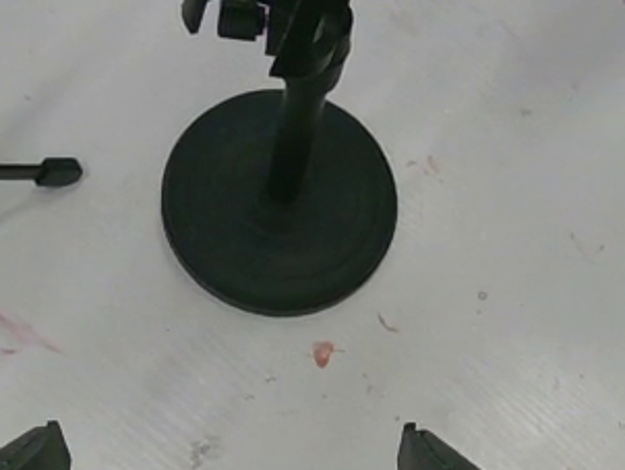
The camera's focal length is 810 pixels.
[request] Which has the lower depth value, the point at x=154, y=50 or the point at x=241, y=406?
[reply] The point at x=241, y=406.
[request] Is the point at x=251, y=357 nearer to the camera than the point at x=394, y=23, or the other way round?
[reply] The point at x=251, y=357.
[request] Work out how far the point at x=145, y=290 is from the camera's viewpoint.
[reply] Roughly 0.384 meters.
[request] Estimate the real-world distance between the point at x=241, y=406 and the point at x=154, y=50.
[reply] Roughly 0.191 meters.
